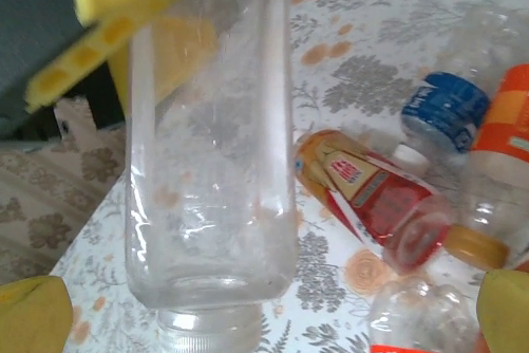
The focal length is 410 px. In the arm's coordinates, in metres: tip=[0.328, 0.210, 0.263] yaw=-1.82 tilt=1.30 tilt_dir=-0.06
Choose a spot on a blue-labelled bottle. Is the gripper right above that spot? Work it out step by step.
Blue-labelled bottle: pixel (446, 111)
Spot straight below the gripper: below the image
Offset right in the image ~ 0.049 m
Offset up in the image ~ 0.208 m
Image right, in the arm's axes = (cos(yaw), sin(yaw)) = (cos(-1.82), sin(-1.82)) = (-0.247, -0.969)
Image up, in the arm's axes = (-sin(yaw), cos(yaw)) = (0.969, -0.247)
Move = offset right * image right + offset up * image up = 0.049 * (-0.247, -0.969) + 0.208 * (0.969, -0.247) = (0.189, -0.099) m
Target = tip + move = (0.328, 0.210) + (0.189, -0.099) = (0.517, 0.111) m
Length of the move = sqrt(0.189**2 + (-0.099)**2) = 0.213 m
Lined up (within 0.02 m)? 0.213 >= 0.02, so no
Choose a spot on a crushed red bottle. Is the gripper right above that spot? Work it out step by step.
Crushed red bottle: pixel (372, 193)
Spot straight below the gripper: below the image
Offset right in the image ~ -0.025 m
Offset up in the image ~ 0.154 m
Image right, in the arm's axes = (cos(yaw), sin(yaw)) = (cos(-1.82), sin(-1.82)) = (-0.247, -0.969)
Image up, in the arm's axes = (-sin(yaw), cos(yaw)) = (0.969, -0.247)
Move = offset right * image right + offset up * image up = -0.025 * (-0.247, -0.969) + 0.154 * (0.969, -0.247) = (0.155, -0.014) m
Target = tip + move = (0.328, 0.210) + (0.155, -0.014) = (0.483, 0.196) m
Length of the move = sqrt(0.155**2 + (-0.014)**2) = 0.156 m
Lined up (within 0.02 m)? 0.156 >= 0.02, so no
